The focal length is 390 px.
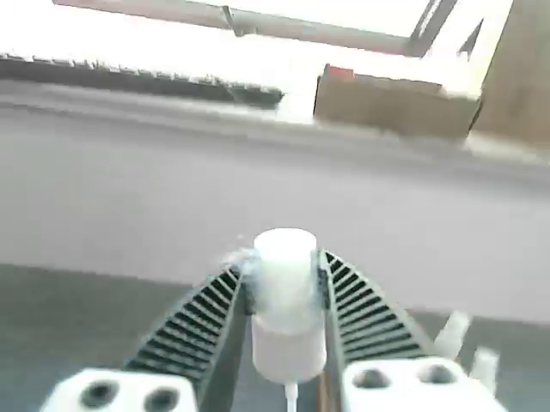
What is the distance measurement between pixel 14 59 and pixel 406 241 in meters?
0.54

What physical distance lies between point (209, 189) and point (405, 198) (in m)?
0.26

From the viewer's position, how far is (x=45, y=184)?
0.50 meters

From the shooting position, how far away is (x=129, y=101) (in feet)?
1.46

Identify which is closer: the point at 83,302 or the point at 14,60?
the point at 14,60

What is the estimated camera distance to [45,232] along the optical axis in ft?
1.75

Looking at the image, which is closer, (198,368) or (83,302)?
(198,368)

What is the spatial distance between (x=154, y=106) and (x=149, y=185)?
4.30 inches

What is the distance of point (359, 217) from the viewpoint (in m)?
0.54

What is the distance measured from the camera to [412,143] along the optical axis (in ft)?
1.50

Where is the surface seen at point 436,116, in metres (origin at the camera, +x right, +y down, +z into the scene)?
(0.184, -0.102, 0.441)

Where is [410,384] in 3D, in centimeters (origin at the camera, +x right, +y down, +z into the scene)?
(2.5, 3.3, 7.3)

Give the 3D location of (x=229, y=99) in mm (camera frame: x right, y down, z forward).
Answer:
(-51, -125, 453)

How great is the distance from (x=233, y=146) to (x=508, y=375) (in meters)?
0.46

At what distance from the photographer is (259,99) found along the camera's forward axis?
0.46m

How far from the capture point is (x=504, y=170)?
488 millimetres

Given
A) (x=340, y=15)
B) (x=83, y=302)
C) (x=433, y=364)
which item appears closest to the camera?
(x=433, y=364)

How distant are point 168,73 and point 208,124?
0.229ft

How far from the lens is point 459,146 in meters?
0.46

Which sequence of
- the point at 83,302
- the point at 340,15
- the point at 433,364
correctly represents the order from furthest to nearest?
1. the point at 340,15
2. the point at 83,302
3. the point at 433,364

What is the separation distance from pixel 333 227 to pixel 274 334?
42.4 cm

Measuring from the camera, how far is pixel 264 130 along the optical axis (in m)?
0.46

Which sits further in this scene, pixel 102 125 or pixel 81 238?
pixel 81 238
